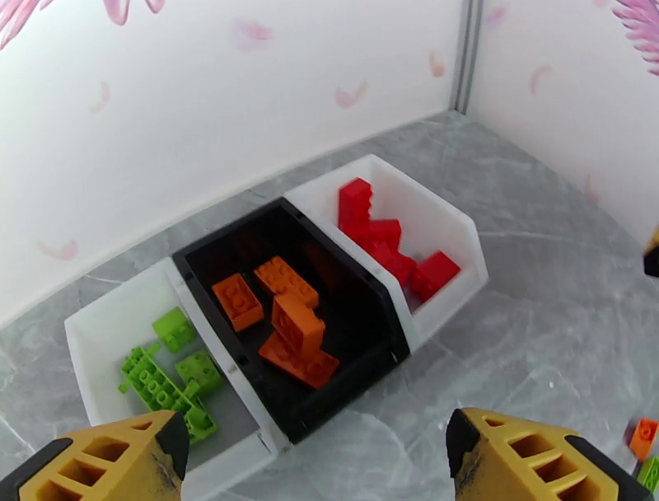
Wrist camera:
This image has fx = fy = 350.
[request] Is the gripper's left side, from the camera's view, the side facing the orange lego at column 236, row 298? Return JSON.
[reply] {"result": "yes"}
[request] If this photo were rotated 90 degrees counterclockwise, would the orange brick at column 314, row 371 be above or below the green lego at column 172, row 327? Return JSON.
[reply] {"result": "above"}
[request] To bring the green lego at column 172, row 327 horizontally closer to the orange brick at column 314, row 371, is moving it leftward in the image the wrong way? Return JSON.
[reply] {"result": "yes"}
